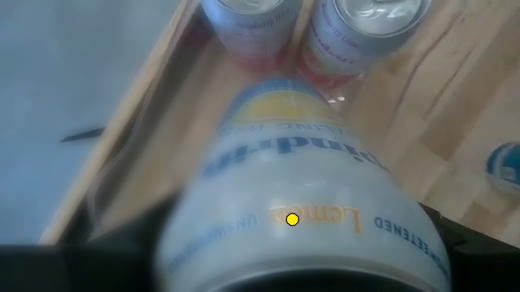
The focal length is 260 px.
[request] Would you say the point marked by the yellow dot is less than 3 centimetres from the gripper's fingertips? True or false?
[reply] False.
